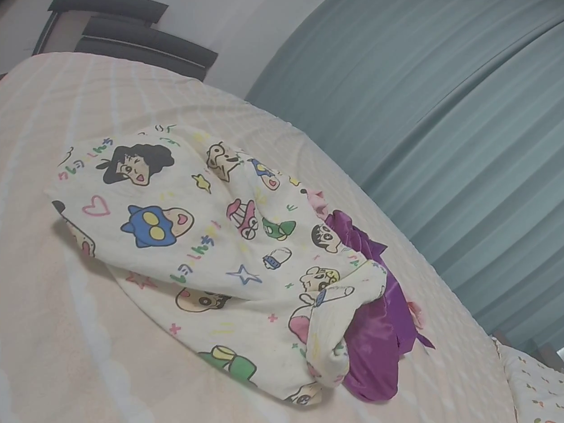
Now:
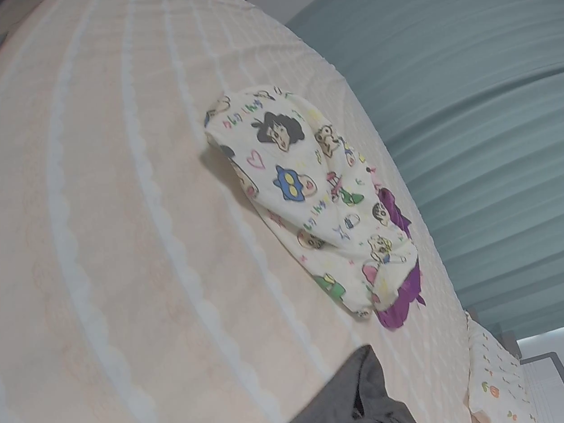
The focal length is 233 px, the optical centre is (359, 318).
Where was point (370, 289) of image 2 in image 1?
[304, 354]
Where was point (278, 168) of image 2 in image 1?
[133, 208]
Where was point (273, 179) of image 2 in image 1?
[123, 224]
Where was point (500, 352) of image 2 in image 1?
[544, 372]
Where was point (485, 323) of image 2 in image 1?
[517, 343]
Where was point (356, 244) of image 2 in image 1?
[279, 288]
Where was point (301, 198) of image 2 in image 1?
[171, 239]
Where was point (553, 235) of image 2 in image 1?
[560, 225]
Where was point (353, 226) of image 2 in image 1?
[279, 264]
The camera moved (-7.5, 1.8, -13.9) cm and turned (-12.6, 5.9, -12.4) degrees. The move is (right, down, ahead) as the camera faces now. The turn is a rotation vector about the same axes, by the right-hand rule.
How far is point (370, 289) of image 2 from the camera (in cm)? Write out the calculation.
In image 1: (304, 354)
Lens distortion: small
Corrected for the turn = (304, 354) rotated by (12.6, -5.9, 12.4) degrees = (277, 287)
Disparity in x = 277 − 370 = -93 px
Pixels from centre = 277 − 359 = -82 px
Depth = (focal length × move right − pixels from centre × move ahead) ÷ disparity = (233 × (-7.5) − (-82) × (-13.9)) ÷ (-93) = (-1747.5 − 1139.8) ÷ (-93) = -2887.3 ÷ (-93) = 31.0 cm
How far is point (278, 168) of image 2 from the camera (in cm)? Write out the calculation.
In image 1: (133, 208)
Lens distortion: too large to triangulate
Estimated depth ≈ 22.0 cm
